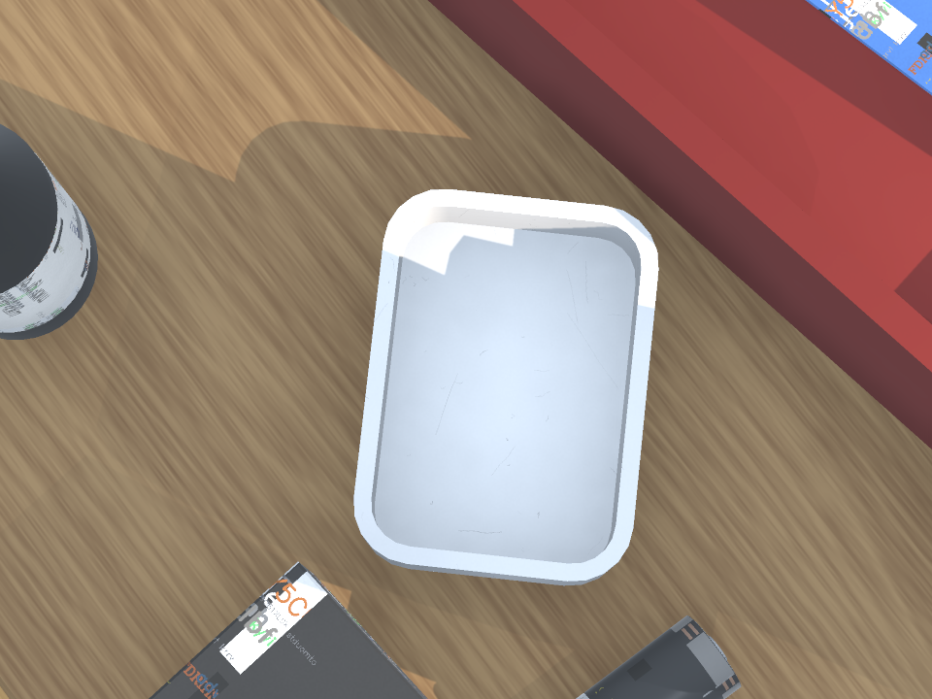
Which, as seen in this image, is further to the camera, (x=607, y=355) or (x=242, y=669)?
(x=607, y=355)

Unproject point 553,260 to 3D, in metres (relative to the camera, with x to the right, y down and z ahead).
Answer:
(0.027, -0.027, 0.715)

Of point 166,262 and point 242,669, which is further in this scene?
point 166,262

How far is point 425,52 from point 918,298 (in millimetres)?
170

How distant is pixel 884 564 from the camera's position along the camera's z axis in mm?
704

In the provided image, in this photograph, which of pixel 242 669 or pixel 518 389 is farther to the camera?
pixel 518 389

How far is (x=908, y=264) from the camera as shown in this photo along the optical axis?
715 mm

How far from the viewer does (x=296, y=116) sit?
725 mm

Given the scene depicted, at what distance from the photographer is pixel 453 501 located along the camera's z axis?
704 millimetres

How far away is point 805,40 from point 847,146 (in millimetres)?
36

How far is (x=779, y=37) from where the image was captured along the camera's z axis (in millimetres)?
725

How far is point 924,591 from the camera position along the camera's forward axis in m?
0.70

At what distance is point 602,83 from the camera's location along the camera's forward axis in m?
0.65

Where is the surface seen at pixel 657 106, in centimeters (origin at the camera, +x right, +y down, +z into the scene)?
(5.3, -6.7, 64.8)

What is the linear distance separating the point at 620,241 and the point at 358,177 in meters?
0.08

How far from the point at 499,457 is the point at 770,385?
86 mm

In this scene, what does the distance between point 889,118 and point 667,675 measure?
0.19m

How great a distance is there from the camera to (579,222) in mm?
697

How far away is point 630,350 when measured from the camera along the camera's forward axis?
2.299 ft

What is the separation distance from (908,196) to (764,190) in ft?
0.30

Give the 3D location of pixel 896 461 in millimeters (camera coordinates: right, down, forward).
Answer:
(130, 34, 709)
